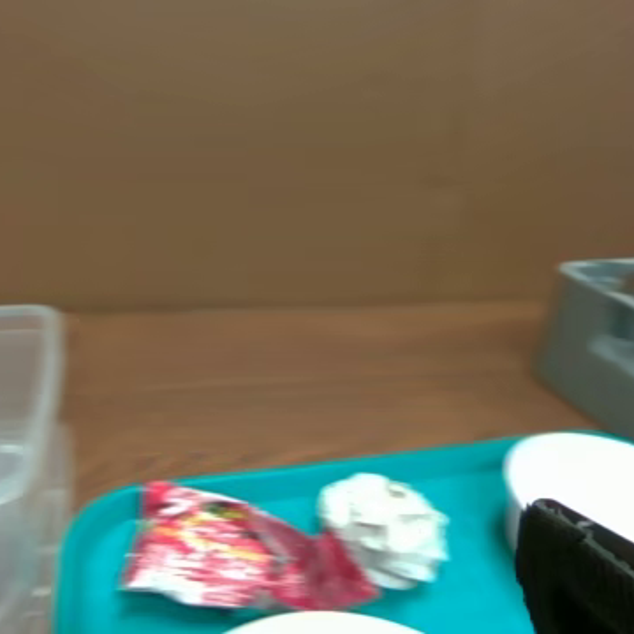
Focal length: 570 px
Input: the wrapper seen at (212, 550) less than 10 centimetres from the end effector fingertips
Output: no
